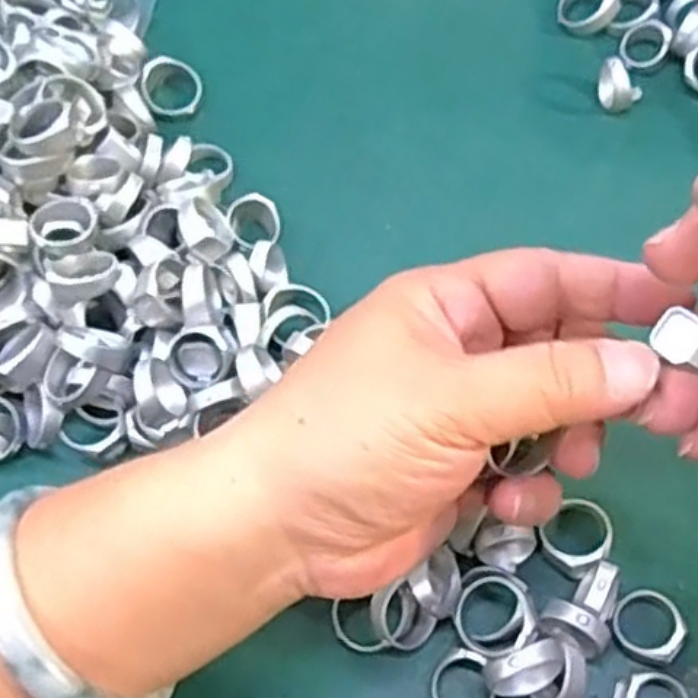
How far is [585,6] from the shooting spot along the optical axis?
1.359ft

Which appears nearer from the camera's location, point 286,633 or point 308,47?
point 286,633

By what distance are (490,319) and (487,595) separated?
0.355ft

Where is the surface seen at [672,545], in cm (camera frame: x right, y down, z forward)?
(11.1, 6.8, 30.6)

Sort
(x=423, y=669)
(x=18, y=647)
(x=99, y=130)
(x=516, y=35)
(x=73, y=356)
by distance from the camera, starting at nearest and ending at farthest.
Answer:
(x=18, y=647)
(x=423, y=669)
(x=73, y=356)
(x=99, y=130)
(x=516, y=35)

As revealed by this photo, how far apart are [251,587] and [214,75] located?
0.882 feet

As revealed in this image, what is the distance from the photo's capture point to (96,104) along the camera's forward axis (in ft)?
1.25

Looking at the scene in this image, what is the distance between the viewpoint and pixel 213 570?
0.736 ft

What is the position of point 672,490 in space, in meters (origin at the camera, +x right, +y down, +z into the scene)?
(0.113, 0.050, 0.313)

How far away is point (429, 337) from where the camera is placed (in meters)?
0.23

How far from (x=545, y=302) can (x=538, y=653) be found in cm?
10.8

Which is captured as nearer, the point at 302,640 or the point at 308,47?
the point at 302,640

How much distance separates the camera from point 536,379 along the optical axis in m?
0.21

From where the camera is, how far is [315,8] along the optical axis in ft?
1.48

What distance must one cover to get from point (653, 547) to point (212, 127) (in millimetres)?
256

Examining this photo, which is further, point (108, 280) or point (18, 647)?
point (108, 280)

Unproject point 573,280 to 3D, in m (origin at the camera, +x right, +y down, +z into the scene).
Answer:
(0.060, -0.018, 0.242)

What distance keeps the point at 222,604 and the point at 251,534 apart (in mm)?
26

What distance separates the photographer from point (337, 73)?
0.43 meters

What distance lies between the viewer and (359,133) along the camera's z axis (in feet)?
1.35

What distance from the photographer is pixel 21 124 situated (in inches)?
13.89

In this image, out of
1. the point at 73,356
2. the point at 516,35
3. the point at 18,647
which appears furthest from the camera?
the point at 516,35
